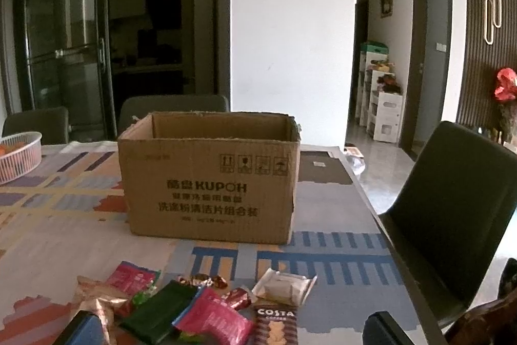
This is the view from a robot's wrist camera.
If the image were spun half a turn in its own plane, would the brown Costa bar lie to the left or right of the dark green packet at column 158, row 313?
=> Left.
If this shot were printed on clear film and looked at from the front, would the dark green packet at column 158, row 313 appear on the left or right of the brown Costa bar?
=> Left.
If the picture were mirrored top-to-bottom, would the white wrapped cake then sit nearer the top edge than the brown Costa bar?
=> No.
If y coordinates were measured upward from the bottom edge of the photo, which of the brown Costa bar or the white wrapped cake would have the smaller y?
=> The brown Costa bar.
